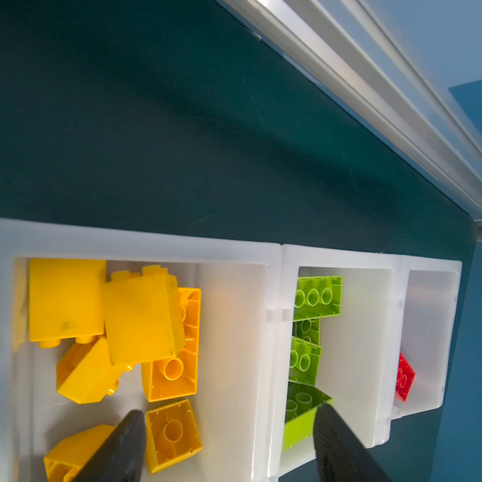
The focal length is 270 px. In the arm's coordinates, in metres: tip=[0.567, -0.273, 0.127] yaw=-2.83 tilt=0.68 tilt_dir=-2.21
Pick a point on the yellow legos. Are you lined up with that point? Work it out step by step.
Yellow legos: at (137, 317)
Going straight down, the gripper lands at: (171, 347)
Offset right in the picture ≈ -0.015 m
Offset up in the picture ≈ 0.015 m
Picture right, in the arm's axes = (cos(yaw), sin(yaw)) = (cos(-2.83), sin(-2.83)) = (-0.952, -0.307)
Picture up, in the arm's axes = (-sin(yaw), cos(yaw)) = (0.307, -0.952)
Move = offset right · picture right + offset up · picture up = -0.015 · (-0.952, -0.307) + 0.015 · (0.307, -0.952) = (0.019, -0.010) m
Goal = tip + move = (0.567, -0.273) + (0.019, -0.010) = (0.586, -0.283) m
Length of the move = √(0.019² + (-0.010)²) = 0.021 m
Lined up (within 0.02 m)? 0.021 ≥ 0.02, so no
